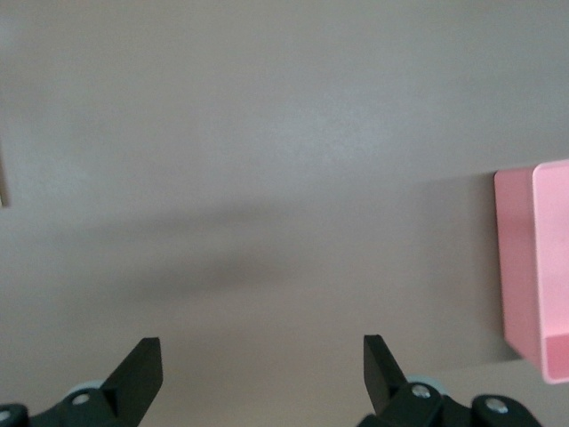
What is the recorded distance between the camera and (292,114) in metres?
0.541

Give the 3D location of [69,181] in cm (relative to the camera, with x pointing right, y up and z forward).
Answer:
(-34.8, 5.4, 54.7)

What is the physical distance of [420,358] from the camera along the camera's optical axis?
1.949ft

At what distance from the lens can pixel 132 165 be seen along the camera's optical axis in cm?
54.7

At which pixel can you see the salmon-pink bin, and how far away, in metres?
[533,266], 0.483 metres

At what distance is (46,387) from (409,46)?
0.826 metres

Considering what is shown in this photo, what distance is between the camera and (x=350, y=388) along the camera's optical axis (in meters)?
0.599

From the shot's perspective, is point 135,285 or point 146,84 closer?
point 146,84

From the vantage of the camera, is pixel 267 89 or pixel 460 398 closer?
pixel 267 89

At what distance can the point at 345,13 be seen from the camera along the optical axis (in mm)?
524

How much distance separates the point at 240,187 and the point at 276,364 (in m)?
0.309

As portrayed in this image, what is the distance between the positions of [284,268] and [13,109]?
49.4cm

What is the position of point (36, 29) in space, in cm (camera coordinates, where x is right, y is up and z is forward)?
(-38.1, 28.1, 51.9)

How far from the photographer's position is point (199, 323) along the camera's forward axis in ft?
1.901

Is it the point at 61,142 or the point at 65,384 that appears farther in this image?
the point at 65,384

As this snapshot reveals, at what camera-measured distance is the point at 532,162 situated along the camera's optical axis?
0.558 m

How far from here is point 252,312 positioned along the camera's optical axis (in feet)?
1.900

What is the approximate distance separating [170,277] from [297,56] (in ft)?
1.340
